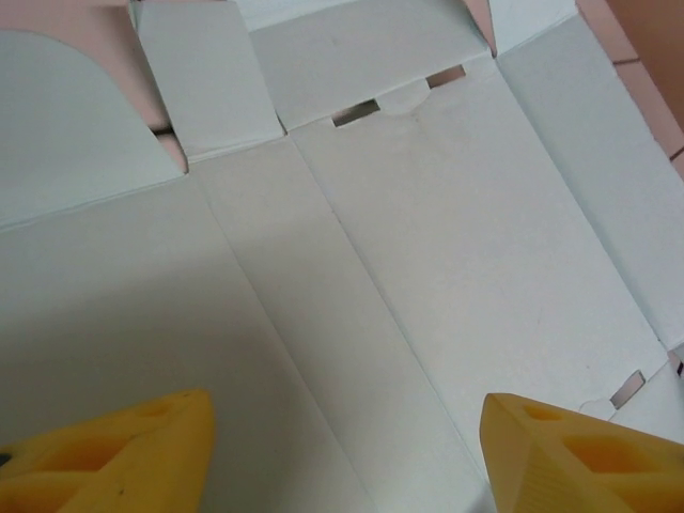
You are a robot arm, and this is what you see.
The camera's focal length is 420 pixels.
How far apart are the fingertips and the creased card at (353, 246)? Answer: 6.1 centimetres
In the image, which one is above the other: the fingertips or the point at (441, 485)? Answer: the fingertips
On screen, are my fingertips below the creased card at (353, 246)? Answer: yes
